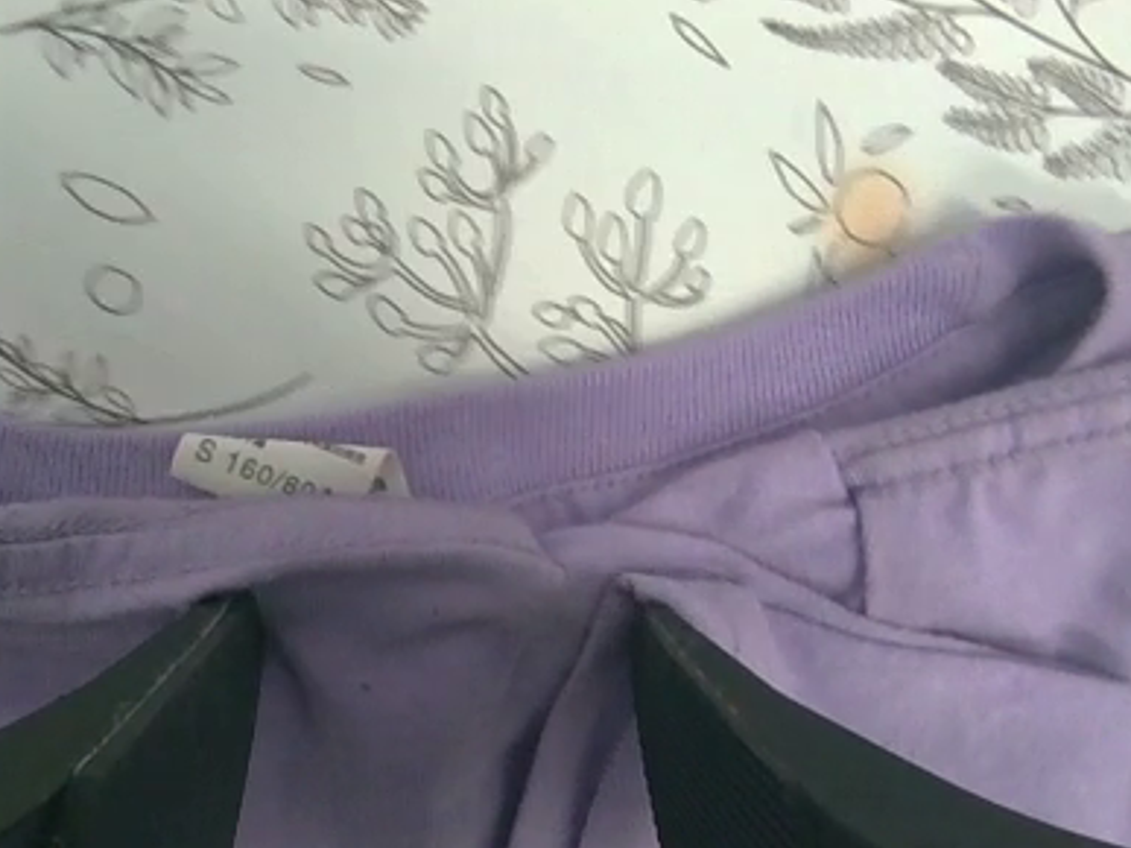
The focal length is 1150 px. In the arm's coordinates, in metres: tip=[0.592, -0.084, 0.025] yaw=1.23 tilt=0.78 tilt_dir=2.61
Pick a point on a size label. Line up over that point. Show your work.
Size label: pixel (290, 469)
Where the gripper would land: (437, 628)
Gap right in the image ≈ -0.018 m
Gap up in the image ≈ 0.021 m
Image right, in the arm's axes = (cos(yaw), sin(yaw)) = (cos(1.23), sin(1.23)) = (0.334, 0.942)
Image up, in the arm's axes = (-sin(yaw), cos(yaw)) = (-0.942, 0.334)
Move = gap right × image right + gap up × image up = -0.018 × (0.334, 0.942) + 0.021 × (-0.942, 0.334) = (-0.026, -0.010) m
New position = tip + move = (0.592, -0.084) + (-0.026, -0.010) = (0.566, -0.094) m
Length of the move = √((-0.026)² + (-0.010)²) = 0.028 m
Lined up before moving (within 0.02 m)? 0.028 ≥ 0.02, so no
